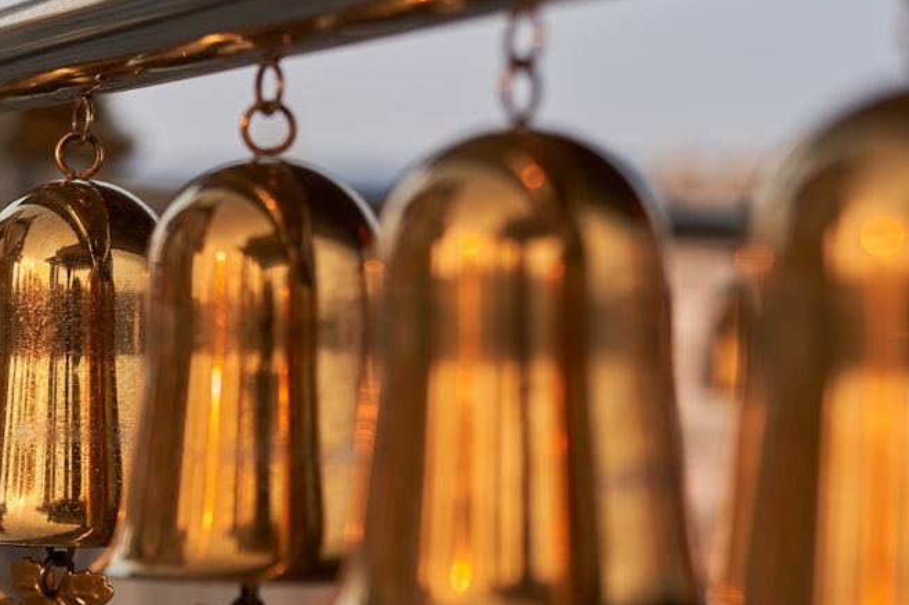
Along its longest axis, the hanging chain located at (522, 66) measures 29 mm.
